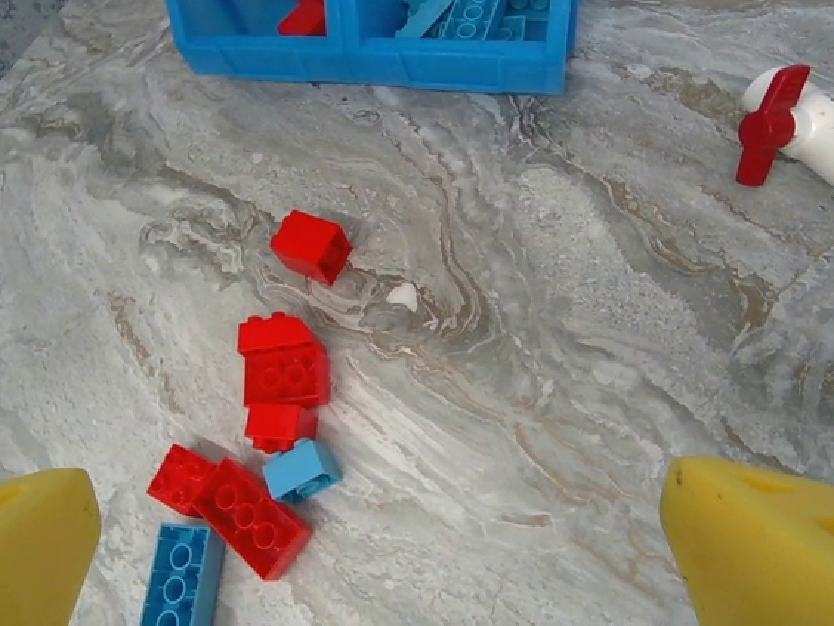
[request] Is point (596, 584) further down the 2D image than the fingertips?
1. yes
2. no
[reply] 1
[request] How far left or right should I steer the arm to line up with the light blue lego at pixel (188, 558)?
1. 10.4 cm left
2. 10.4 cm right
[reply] 1
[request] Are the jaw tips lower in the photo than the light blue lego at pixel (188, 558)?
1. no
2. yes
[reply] 1
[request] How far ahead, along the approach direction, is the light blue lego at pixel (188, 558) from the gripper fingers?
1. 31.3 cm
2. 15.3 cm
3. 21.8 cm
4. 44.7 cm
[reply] 2
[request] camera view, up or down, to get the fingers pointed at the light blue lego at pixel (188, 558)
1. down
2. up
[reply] 1
